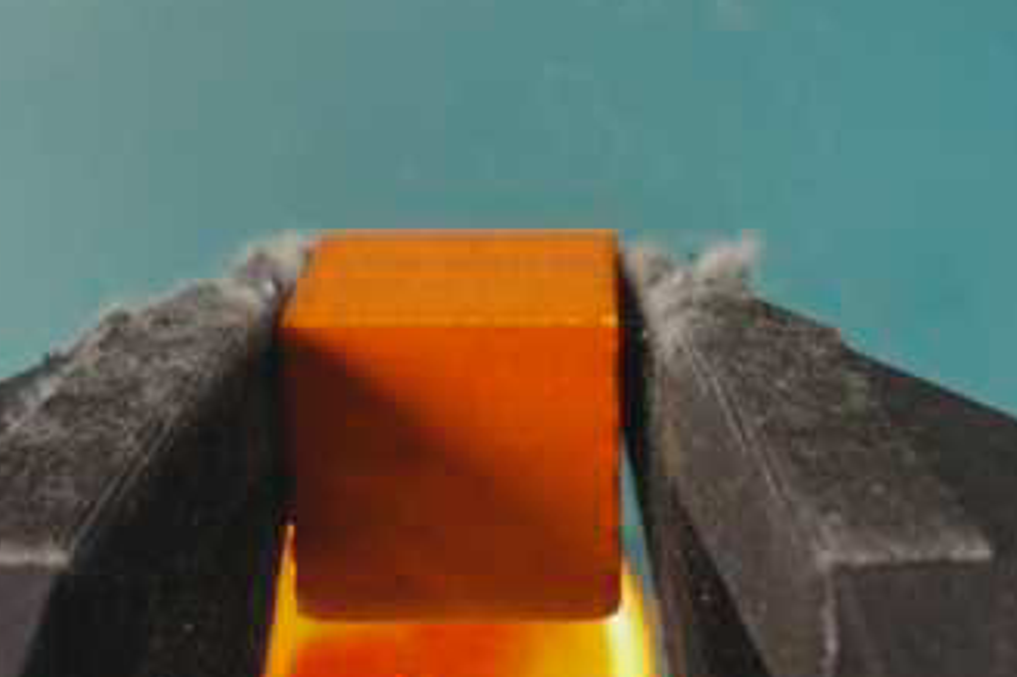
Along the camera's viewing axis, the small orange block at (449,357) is fourteen centimetres out.
